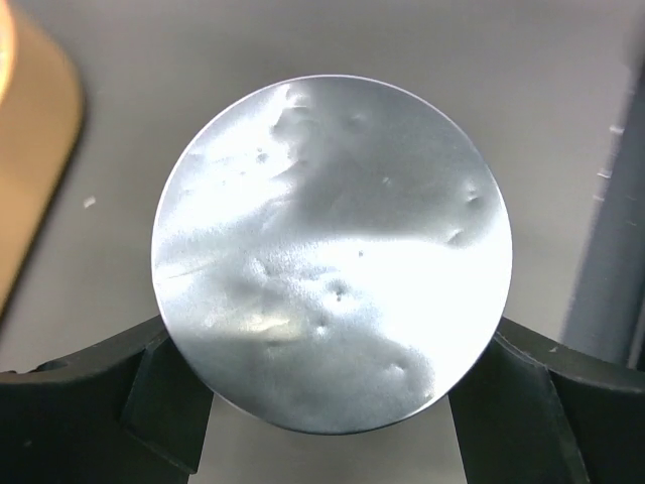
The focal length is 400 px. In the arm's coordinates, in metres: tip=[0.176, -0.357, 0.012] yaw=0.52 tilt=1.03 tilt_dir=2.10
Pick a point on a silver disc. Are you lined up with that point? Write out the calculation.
Silver disc: pixel (333, 251)
Where the gripper would land, going straight down: (330, 293)
Offset right in the image ~ 0.003 m
Offset up in the image ~ 0.007 m
Image right, in the arm's axes = (cos(yaw), sin(yaw)) = (cos(0.52), sin(0.52)) = (0.868, 0.497)
Image up, in the arm's axes = (-sin(yaw), cos(yaw)) = (-0.497, 0.868)
Move = offset right * image right + offset up * image up = 0.003 * (0.868, 0.497) + 0.007 * (-0.497, 0.868) = (-0.001, 0.008) m
New position = tip + move = (0.176, -0.357) + (-0.001, 0.008) = (0.175, -0.349) m
Length of the move = sqrt((-0.001)**2 + 0.008**2) = 0.008 m
Lined up (within 0.02 m)? 0.008 < 0.02, so yes
